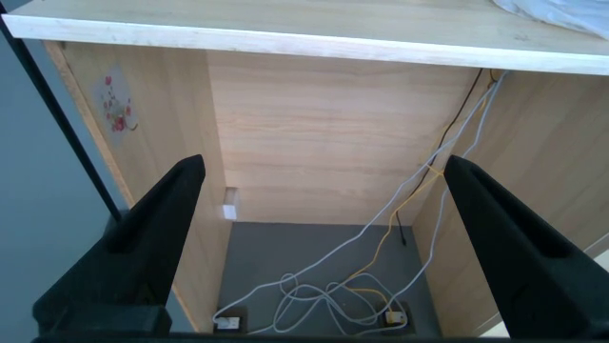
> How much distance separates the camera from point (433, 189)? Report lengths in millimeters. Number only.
994
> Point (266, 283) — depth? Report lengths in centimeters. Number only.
99.2
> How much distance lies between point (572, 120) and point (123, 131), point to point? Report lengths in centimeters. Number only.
70.9
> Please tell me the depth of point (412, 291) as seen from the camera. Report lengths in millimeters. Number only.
1023
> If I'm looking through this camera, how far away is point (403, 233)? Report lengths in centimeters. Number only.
113.5
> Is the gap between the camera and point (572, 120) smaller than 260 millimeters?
no
